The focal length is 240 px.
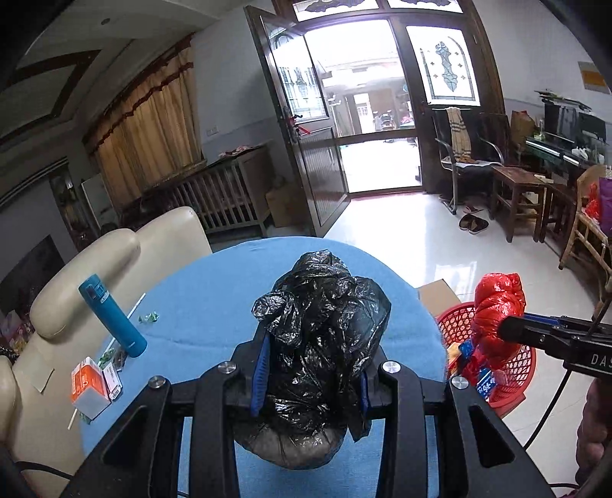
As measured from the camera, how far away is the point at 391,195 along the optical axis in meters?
2.483

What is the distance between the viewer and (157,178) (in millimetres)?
2800

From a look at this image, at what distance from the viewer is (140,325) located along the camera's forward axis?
1.786 ft

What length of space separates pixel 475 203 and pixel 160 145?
3.893 meters

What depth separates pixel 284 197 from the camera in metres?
2.205

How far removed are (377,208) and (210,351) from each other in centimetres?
218.5

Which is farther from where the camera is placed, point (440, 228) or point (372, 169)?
point (372, 169)

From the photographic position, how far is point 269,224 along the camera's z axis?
2403 mm

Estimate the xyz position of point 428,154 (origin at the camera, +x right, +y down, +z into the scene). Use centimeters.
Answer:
(131.2, -114.9, 206.0)

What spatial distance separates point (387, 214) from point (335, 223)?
0.508 meters

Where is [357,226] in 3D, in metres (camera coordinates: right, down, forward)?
(0.458, -0.325, 2.040)

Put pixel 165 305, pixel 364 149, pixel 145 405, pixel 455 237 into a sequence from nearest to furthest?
1. pixel 145 405
2. pixel 165 305
3. pixel 455 237
4. pixel 364 149

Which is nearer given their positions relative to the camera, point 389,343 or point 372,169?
point 389,343

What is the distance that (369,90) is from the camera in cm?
200.0

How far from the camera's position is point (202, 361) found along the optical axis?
0.398 meters

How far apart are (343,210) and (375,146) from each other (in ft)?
2.907

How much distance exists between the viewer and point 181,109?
2166 millimetres

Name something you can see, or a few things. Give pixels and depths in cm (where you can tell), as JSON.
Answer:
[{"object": "red bag", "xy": [495, 310], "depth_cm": 13.6}, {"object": "red basket", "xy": [514, 374]}, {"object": "crumpled black trash bag", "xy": [319, 345], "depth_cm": 9.2}, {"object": "round blue table", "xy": [214, 307], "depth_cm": 53.8}]
